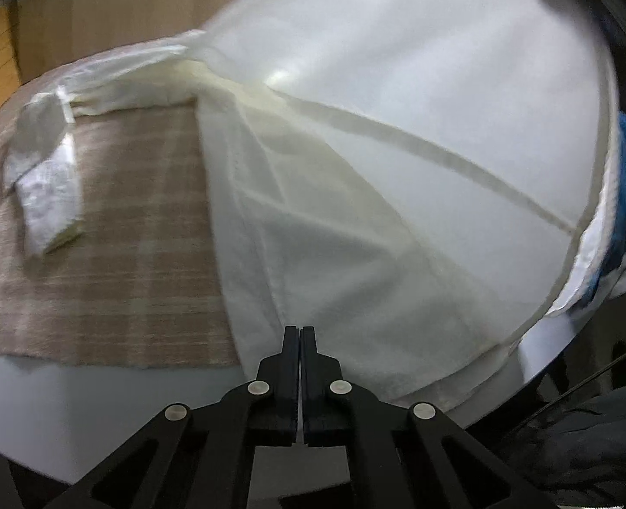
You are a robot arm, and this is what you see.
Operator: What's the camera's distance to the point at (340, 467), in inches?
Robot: About 4.5 in.
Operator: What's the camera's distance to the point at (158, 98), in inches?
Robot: About 8.7 in.
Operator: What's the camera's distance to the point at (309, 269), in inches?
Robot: About 6.3 in.
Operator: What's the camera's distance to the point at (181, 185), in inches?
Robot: About 7.1 in.
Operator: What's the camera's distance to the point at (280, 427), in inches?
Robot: About 2.3 in.
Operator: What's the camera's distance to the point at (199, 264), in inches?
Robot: About 6.1 in.
